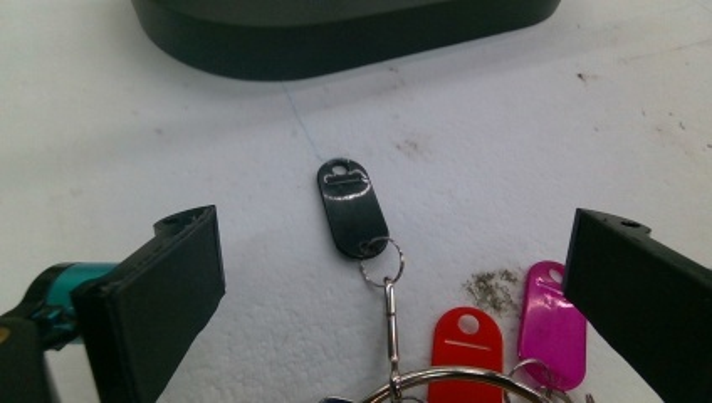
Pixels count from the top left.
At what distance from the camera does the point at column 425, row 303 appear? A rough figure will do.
0.13 m
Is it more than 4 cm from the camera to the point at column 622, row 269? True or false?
True
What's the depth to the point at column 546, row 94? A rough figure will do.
0.20 m
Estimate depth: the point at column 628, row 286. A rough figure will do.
0.08 m
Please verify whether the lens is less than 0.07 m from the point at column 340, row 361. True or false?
False
